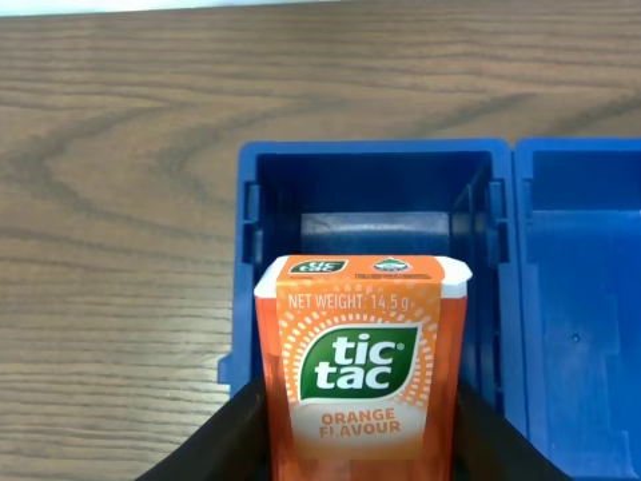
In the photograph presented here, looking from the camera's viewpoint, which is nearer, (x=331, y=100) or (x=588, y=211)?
(x=588, y=211)

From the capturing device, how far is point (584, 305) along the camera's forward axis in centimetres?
20.9

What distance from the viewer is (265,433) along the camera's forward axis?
8.9cm

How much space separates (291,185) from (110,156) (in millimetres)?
135

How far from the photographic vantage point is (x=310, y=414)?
7.9 cm

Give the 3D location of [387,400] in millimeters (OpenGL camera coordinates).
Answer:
(12, -29, -77)

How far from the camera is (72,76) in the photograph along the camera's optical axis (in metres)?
0.28

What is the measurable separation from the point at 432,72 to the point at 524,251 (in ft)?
0.47

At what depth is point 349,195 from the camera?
0.663ft

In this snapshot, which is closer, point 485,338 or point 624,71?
point 485,338

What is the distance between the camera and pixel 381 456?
0.258ft

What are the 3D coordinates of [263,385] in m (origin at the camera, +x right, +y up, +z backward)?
(-0.012, -0.030, -0.092)

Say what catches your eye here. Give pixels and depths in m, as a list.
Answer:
- orange mint box [369, 368]: 0.076 m

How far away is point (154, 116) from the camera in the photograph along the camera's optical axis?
0.26 m

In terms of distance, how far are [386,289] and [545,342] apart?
0.17 metres

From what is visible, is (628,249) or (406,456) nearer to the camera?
(406,456)

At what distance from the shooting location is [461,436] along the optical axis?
0.224 feet

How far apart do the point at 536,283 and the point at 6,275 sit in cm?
27.7
